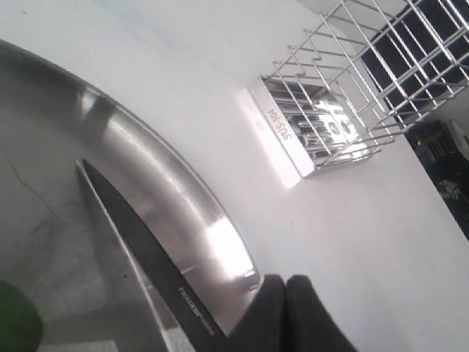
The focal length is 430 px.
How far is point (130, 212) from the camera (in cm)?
20.6
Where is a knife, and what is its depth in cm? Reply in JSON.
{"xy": [186, 306], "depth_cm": 19.0}
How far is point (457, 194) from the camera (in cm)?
344.6
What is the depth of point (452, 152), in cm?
247.5
